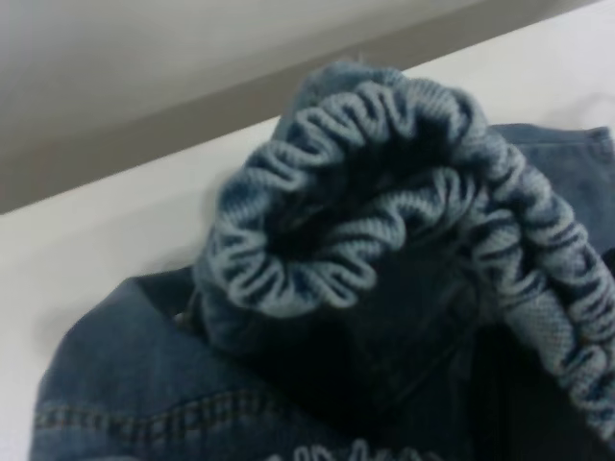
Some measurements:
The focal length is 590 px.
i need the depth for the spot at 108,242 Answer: About 12.6 in
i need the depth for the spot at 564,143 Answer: About 16.3 in
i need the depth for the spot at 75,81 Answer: About 13.7 in
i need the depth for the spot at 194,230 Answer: About 13.2 in
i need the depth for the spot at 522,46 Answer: About 17.5 in
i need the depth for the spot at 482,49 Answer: About 17.0 in
